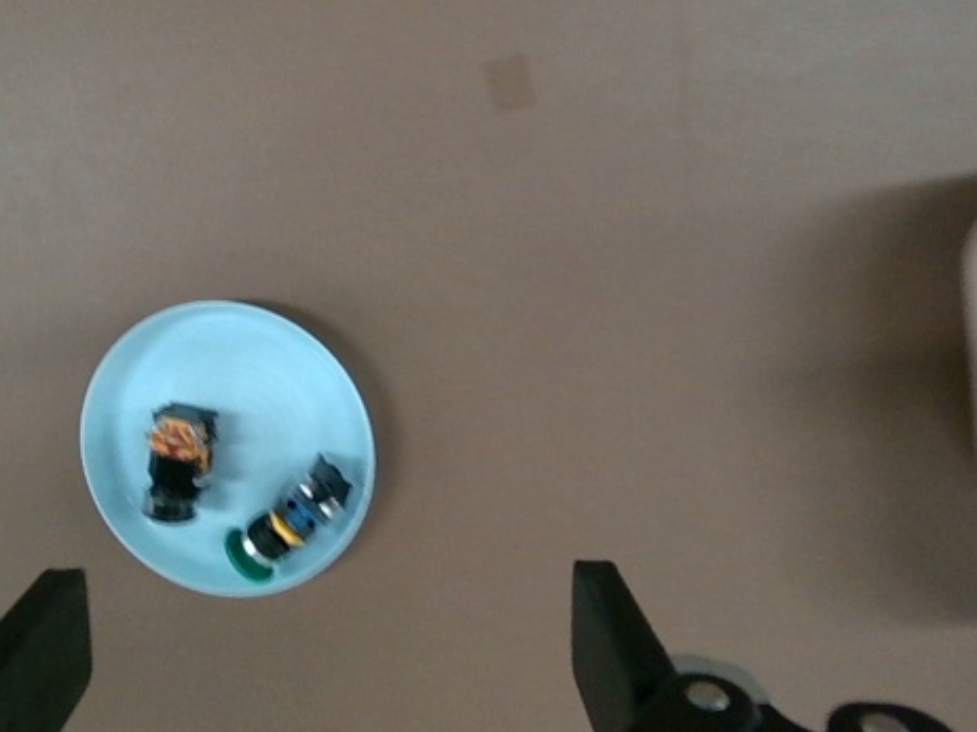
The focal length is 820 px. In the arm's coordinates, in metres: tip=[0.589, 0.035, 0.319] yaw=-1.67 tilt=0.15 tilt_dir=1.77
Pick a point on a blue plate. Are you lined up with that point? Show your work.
Blue plate: at (227, 358)
Where the gripper would land: (449, 306)
Offset right in the picture ≈ -0.136 m
Offset up in the picture ≈ -0.034 m
Picture right, in the arm's axes = (cos(yaw), sin(yaw)) = (cos(-1.67), sin(-1.67)) = (-0.099, -0.995)
Picture up, in the arm's axes = (-sin(yaw), cos(yaw)) = (0.995, -0.099)
Move = offset right × picture right + offset up × picture up = -0.136 × (-0.099, -0.995) + (-0.034) × (0.995, -0.099) = (-0.020, 0.139) m
Goal = tip + move = (0.589, 0.035) + (-0.020, 0.139) = (0.569, 0.174) m
Distance to move = √((-0.020)² + 0.139²) = 0.140 m
Lined up (within 0.02 m)? 0.140 ≥ 0.02, so no
